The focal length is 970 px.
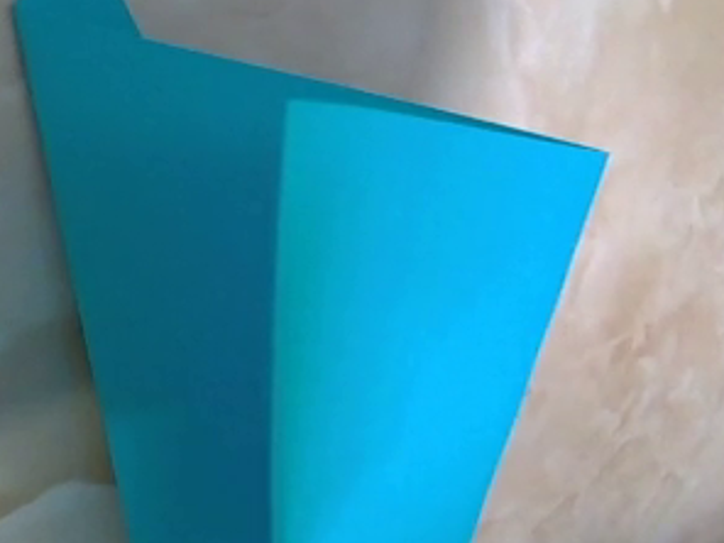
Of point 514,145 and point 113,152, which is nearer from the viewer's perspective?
point 113,152

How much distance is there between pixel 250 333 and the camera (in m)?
0.102

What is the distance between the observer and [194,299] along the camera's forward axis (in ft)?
0.334

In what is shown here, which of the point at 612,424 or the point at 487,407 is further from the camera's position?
the point at 612,424

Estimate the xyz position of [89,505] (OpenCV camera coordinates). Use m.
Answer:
(-0.036, 0.030, 0.122)

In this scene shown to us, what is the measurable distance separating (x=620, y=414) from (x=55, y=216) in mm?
172

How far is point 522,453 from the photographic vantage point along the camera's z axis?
209 millimetres

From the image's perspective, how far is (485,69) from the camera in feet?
0.516

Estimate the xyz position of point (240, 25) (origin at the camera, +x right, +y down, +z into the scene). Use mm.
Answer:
(-15, -30, 117)

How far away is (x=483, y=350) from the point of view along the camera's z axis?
0.438 ft

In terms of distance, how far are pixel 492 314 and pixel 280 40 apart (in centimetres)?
4.6

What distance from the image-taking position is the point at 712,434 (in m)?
0.299

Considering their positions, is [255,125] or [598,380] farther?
[598,380]

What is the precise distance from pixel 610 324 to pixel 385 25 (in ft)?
0.362

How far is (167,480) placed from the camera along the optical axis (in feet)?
0.361

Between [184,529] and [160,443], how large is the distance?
0.011m

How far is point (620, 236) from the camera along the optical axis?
0.694 ft
